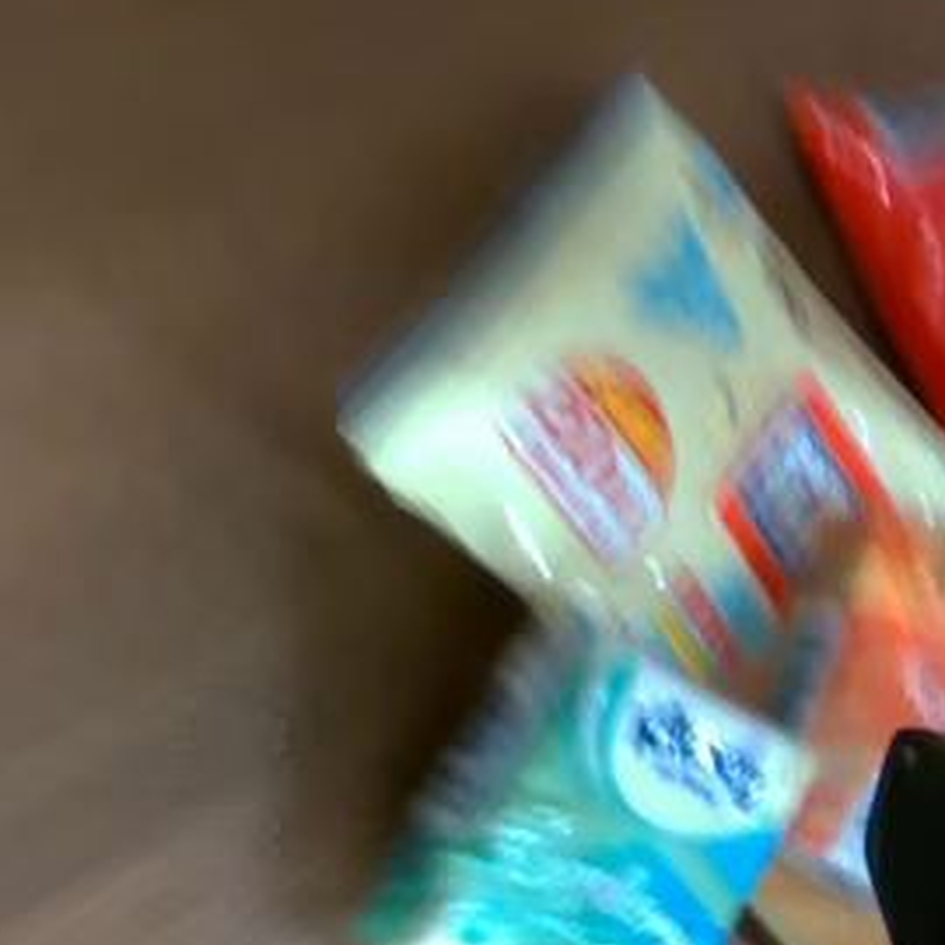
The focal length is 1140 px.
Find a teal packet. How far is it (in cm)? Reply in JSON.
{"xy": [589, 852], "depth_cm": 19.7}
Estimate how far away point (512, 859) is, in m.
0.195
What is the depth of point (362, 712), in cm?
23.1
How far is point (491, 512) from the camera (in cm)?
21.8
